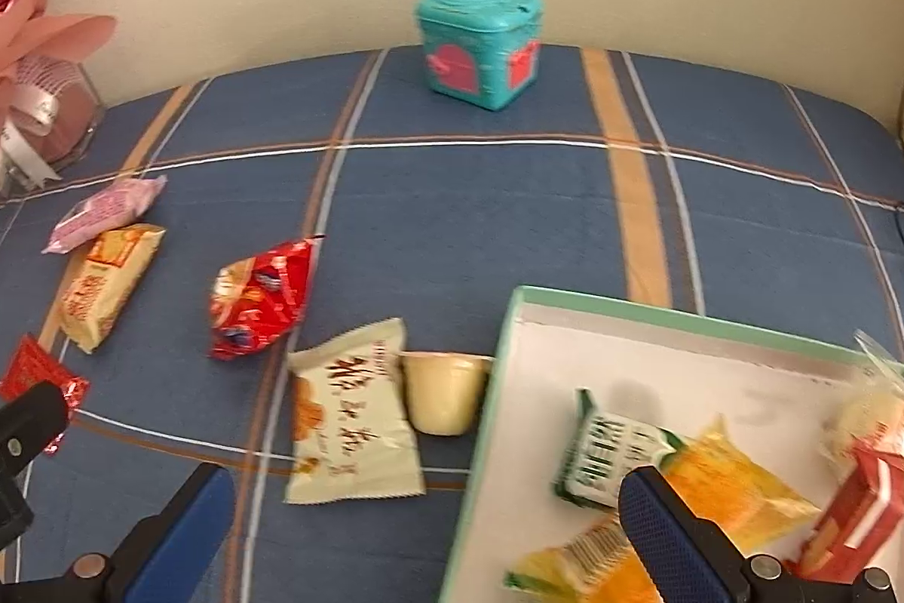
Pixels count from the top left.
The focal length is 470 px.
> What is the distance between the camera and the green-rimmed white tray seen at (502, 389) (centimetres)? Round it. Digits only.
21
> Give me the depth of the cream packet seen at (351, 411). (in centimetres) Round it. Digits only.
21
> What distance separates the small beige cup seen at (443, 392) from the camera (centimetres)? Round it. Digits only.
20
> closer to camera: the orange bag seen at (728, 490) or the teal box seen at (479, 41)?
orange bag
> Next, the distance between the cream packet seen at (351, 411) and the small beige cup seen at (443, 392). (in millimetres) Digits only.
45
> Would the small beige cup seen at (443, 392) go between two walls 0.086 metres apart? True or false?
true
